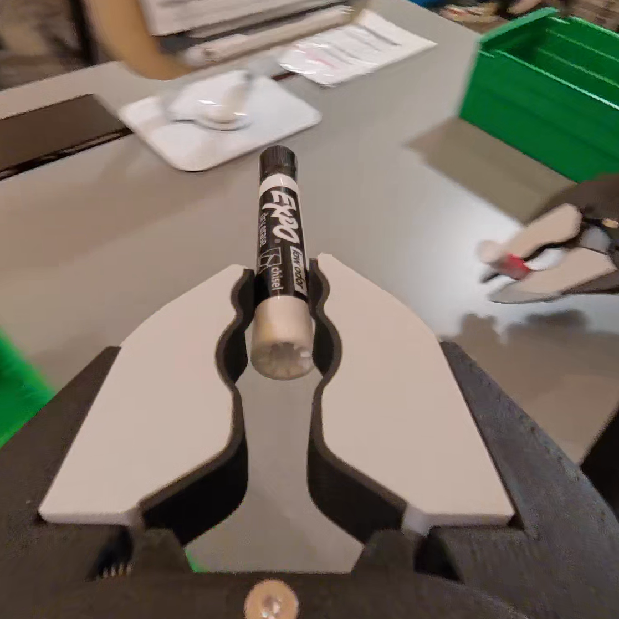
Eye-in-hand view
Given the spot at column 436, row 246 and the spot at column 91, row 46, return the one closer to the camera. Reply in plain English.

Of the spot at column 436, row 246 and the spot at column 91, row 46, nearest the camera position is the spot at column 436, row 246.

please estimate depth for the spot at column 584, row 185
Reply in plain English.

From where the picture was taken, the spot at column 584, row 185 is about 38.5 cm away.

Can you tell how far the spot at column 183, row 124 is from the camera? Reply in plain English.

The depth of the spot at column 183, row 124 is 56.3 cm.

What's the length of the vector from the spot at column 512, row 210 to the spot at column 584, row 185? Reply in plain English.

The straight-line distance between the spot at column 512, row 210 and the spot at column 584, row 185 is 17.4 cm.

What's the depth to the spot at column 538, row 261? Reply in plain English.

Measured from the camera, the spot at column 538, row 261 is 50.4 cm away.

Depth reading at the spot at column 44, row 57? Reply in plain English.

The photo places the spot at column 44, row 57 at a depth of 192.0 cm.

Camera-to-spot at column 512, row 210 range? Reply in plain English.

The spot at column 512, row 210 sits 55.8 cm from the camera.

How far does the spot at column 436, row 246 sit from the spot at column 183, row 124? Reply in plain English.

The spot at column 183, row 124 and the spot at column 436, row 246 are 35.2 cm apart.

